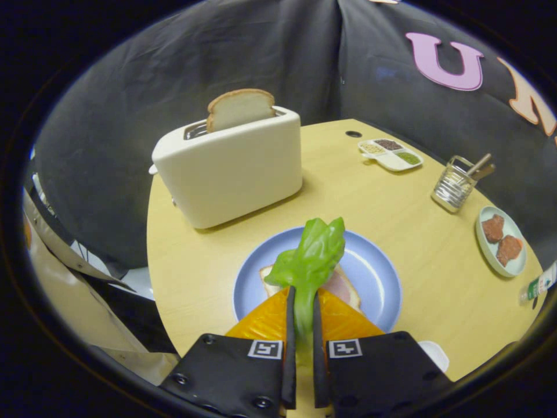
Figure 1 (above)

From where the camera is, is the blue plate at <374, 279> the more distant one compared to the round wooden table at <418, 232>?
No

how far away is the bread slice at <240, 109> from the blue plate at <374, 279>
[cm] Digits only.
30.0

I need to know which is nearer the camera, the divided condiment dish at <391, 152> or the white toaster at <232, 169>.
white toaster

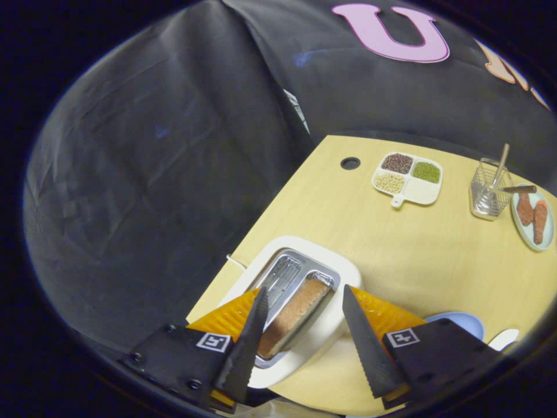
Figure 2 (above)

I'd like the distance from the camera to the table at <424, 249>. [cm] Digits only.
25.8

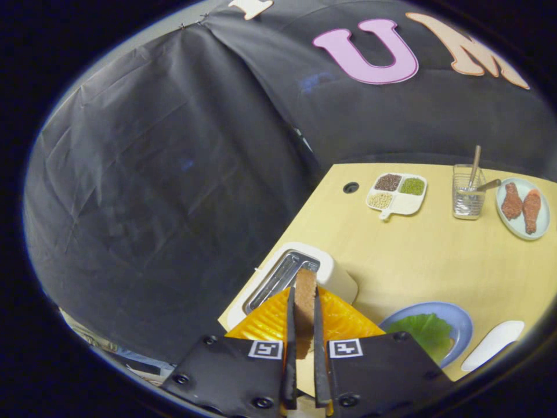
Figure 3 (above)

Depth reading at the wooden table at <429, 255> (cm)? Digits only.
28.4

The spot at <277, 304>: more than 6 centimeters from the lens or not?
Yes

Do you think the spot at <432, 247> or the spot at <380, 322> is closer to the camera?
spot at <380, 322>

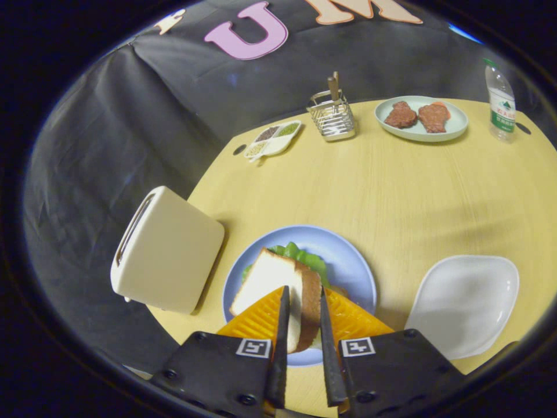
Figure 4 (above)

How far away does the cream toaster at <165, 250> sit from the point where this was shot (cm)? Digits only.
25.2

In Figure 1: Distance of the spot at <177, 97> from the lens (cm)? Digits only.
48.1

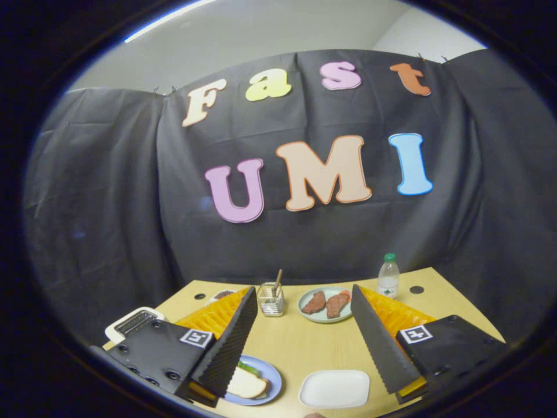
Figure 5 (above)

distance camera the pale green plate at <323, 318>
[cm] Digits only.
47.7

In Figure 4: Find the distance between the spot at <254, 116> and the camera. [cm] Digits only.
68.8

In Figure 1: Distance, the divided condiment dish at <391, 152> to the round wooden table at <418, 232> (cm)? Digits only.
27.3

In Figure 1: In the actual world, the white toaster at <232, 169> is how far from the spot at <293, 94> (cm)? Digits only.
63.9

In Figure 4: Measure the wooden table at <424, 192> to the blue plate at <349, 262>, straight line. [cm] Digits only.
15.9

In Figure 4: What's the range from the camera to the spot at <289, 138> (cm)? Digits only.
45.3

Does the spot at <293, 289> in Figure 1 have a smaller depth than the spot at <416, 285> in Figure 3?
Yes

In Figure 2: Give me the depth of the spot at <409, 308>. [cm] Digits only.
20.8

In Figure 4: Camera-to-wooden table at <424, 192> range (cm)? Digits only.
21.0

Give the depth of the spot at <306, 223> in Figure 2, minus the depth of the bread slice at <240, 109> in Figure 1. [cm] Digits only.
20.8

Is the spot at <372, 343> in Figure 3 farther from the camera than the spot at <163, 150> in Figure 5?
No

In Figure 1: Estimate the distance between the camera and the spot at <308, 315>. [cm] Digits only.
10.0

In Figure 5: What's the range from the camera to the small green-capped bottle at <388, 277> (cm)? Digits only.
42.1

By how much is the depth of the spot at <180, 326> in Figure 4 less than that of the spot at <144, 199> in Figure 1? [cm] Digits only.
41.3

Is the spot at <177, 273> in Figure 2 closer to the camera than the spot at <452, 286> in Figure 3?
No

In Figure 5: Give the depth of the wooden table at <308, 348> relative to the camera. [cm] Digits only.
36.5

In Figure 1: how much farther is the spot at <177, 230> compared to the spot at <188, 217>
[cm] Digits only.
5.1

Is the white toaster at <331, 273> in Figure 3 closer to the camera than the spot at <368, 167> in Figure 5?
Yes

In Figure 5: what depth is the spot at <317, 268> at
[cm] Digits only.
77.8

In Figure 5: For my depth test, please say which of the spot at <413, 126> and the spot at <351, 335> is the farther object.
spot at <413, 126>

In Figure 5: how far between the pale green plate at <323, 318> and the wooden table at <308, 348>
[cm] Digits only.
13.4

